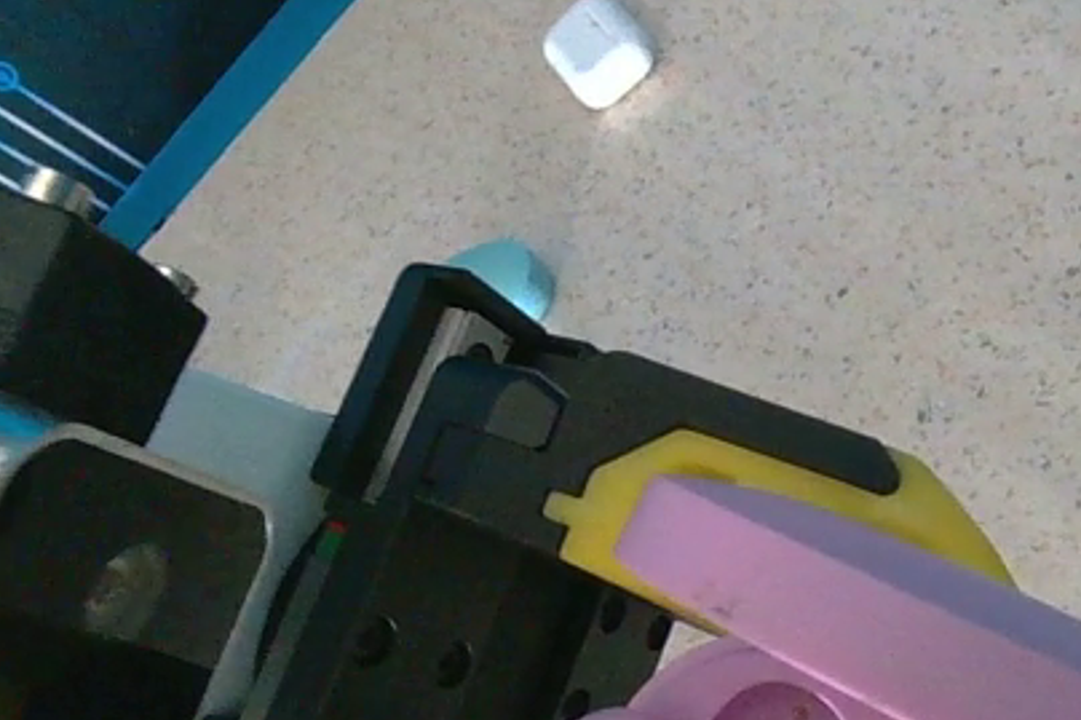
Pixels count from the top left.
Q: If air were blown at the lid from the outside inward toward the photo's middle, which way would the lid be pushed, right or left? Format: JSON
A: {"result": "left"}
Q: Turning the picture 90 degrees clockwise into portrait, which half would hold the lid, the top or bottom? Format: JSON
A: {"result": "bottom"}
